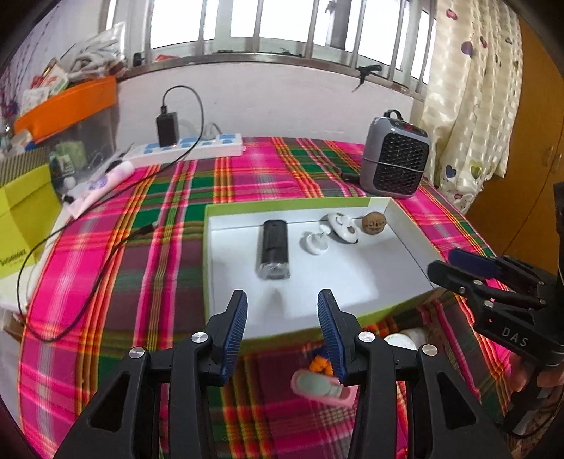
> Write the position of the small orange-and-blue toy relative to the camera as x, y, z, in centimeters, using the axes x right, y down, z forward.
2.9, 8.9, 13.7
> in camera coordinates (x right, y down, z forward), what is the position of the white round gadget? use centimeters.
6.7, -1.2, 23.1
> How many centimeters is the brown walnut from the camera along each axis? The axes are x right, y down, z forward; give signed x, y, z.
11.2, -2.2, 24.5
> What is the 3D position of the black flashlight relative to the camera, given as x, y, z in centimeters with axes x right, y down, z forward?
-0.7, 0.8, 19.8
